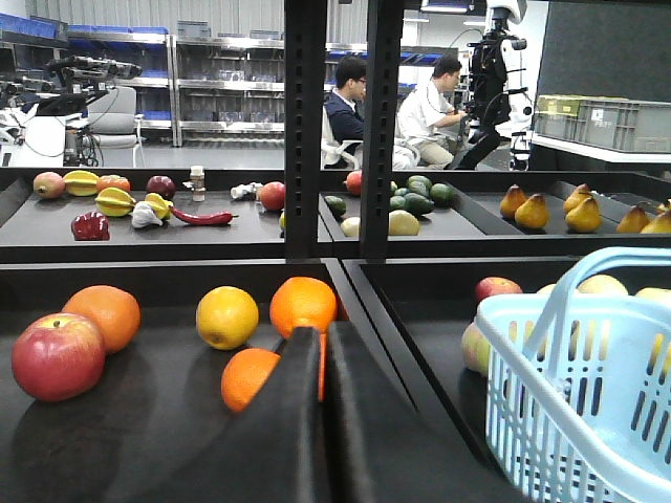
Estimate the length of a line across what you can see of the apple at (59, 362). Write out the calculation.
Actual size ≈ 9.6 cm
Edges: (47, 314), (68, 397)
Size in pixels = √((68 - 47)² + (397 - 314)²) = 86 px
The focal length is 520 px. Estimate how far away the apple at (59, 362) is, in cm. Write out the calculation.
Depth = focal length · actual size / size in pixels = 520 · 9.6 / 86 = 58.0 cm
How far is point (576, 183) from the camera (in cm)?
175.3
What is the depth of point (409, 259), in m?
0.883
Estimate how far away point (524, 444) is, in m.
0.436
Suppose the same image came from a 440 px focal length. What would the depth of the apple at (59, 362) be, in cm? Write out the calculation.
Depth = focal length · actual size / size in pixels = 440 · 9.6 / 86 = 49.1 cm
